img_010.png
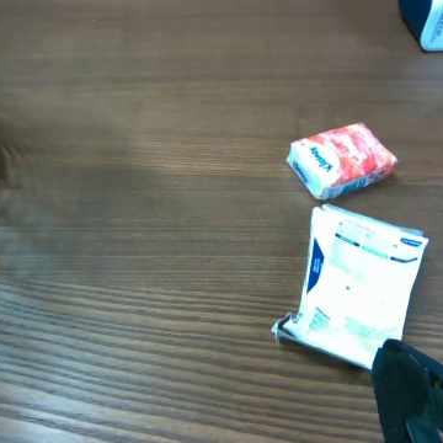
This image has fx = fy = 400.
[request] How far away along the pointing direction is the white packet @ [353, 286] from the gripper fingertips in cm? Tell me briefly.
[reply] 15.4cm forward.
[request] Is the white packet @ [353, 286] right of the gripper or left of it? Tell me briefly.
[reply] Right for the white packet @ [353, 286].
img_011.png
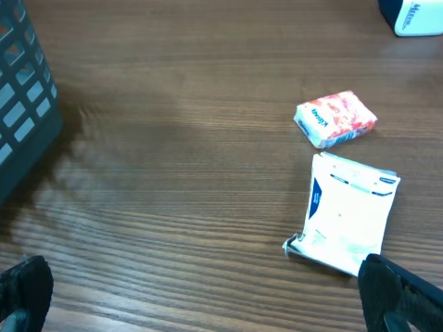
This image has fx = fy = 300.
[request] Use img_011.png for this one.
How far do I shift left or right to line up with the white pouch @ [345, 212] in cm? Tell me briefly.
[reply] Should be 12.6cm right.
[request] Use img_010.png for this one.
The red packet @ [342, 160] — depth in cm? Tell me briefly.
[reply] The red packet @ [342, 160] sits about 32.6cm away.
